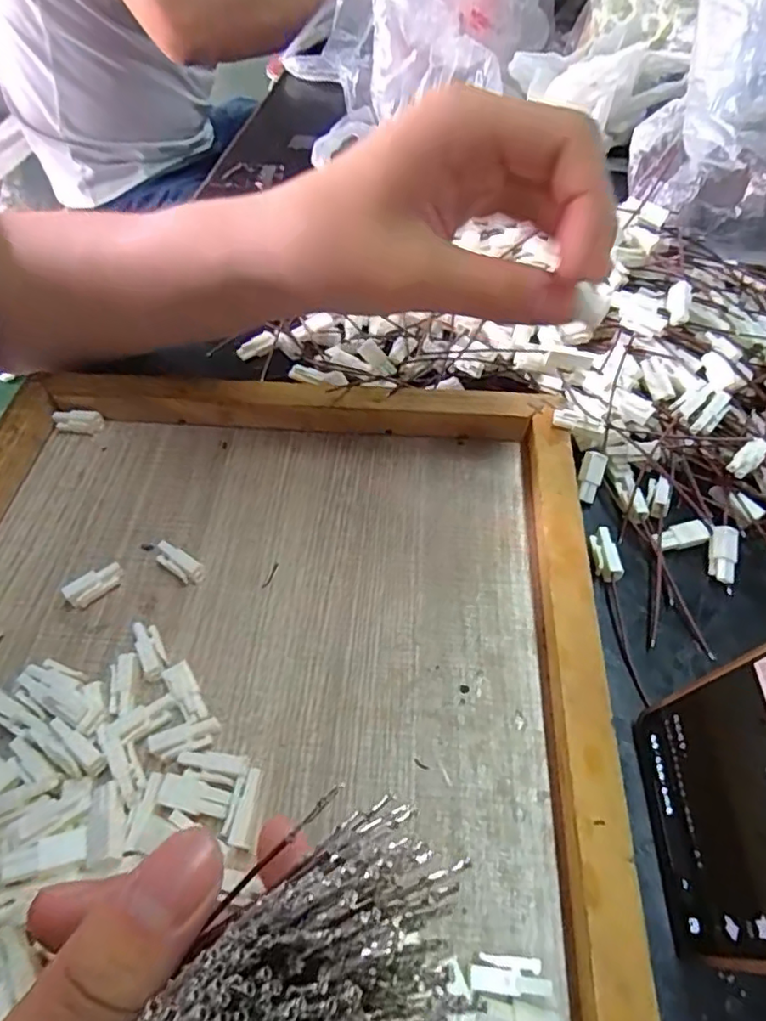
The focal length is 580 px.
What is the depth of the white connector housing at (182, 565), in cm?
26.7
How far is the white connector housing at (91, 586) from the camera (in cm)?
26.1
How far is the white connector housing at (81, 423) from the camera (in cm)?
32.3
